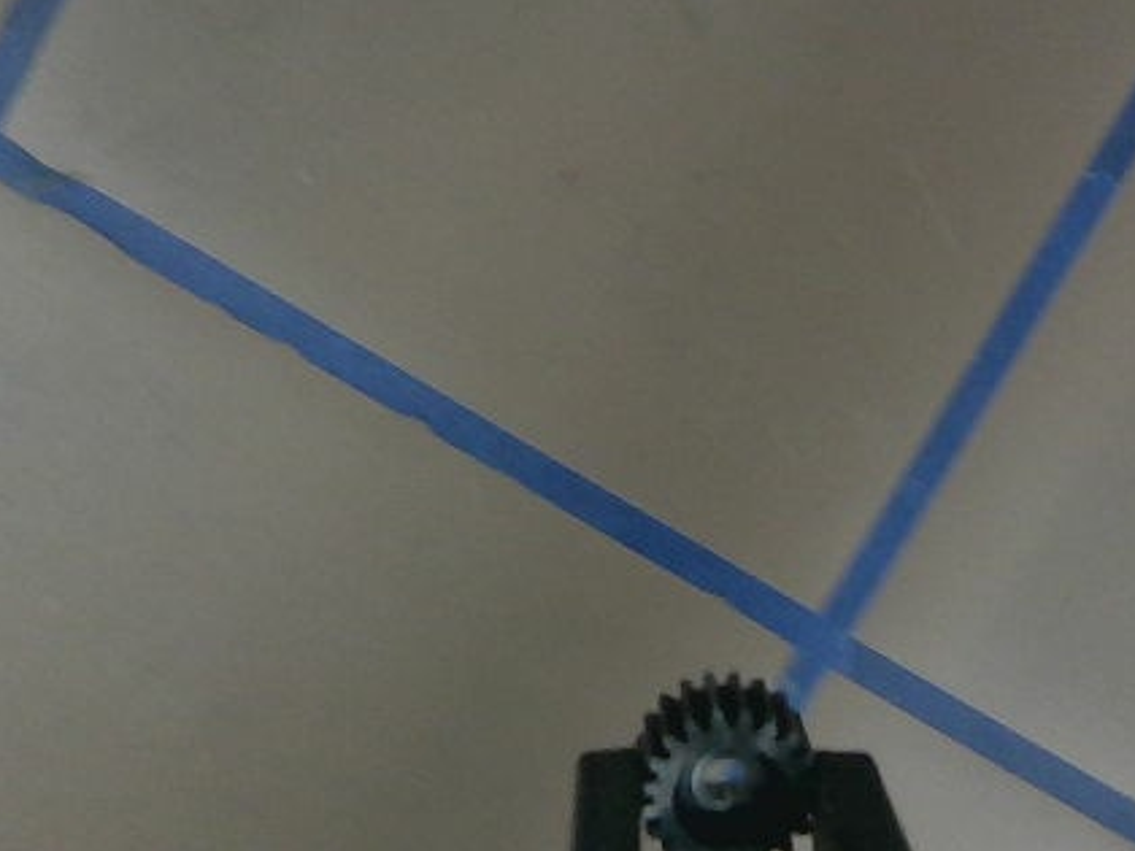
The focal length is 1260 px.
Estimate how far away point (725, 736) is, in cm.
14.9
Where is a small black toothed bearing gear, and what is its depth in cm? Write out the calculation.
Pixel: (725, 746)
Edge pixels: (647, 781), (809, 766)
Size in the image = √((809 - 647)² + (781 - 766)²) = 163 px
Physical size ≈ 1.9 cm
Depth = focal length · physical size / size in the image = 1260 · 1.9 / 163 = 14.7 cm
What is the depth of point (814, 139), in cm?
31.0
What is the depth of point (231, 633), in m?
0.31
